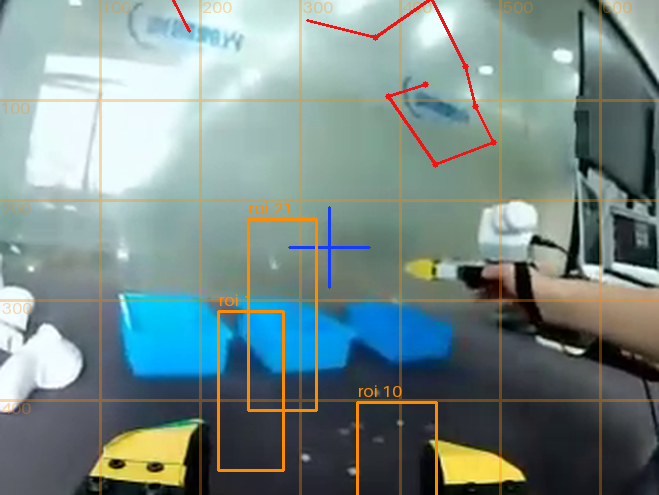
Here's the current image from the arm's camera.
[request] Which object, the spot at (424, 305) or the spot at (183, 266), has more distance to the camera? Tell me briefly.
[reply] The spot at (424, 305), by depth.
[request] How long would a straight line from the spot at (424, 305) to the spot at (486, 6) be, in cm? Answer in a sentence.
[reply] The distance is about 95.0 cm.
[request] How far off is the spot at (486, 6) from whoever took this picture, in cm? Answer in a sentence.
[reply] The camera is 102.8 cm from the spot at (486, 6).
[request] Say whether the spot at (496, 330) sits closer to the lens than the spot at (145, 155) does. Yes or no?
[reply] no
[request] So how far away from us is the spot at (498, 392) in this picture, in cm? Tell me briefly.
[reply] Roughly 48.9 cm from the viewpoint.
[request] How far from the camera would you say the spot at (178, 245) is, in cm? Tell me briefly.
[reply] Roughly 72.7 cm.
